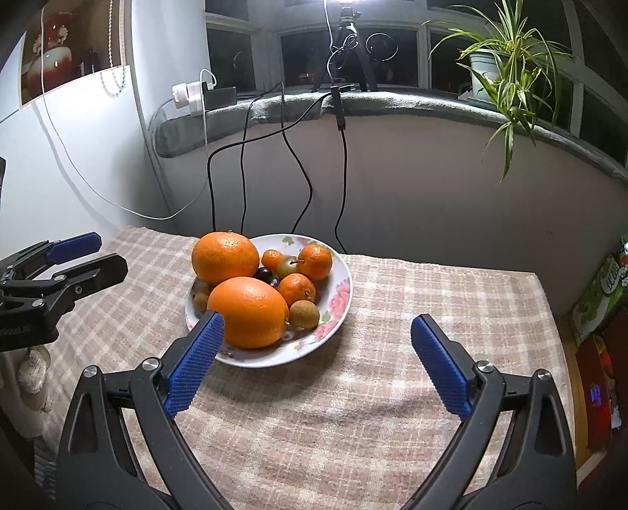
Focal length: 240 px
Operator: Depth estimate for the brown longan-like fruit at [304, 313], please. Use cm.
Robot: Close to 20.5 centimeters.
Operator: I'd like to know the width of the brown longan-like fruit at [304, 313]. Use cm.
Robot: 2.7 centimeters
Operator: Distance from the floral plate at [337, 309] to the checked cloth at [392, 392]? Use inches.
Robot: 3.6 inches or so.
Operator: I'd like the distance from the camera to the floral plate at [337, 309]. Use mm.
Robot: I'd say 217 millimeters.
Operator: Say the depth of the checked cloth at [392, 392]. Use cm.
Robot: The checked cloth at [392, 392] sits about 17.1 centimeters away.
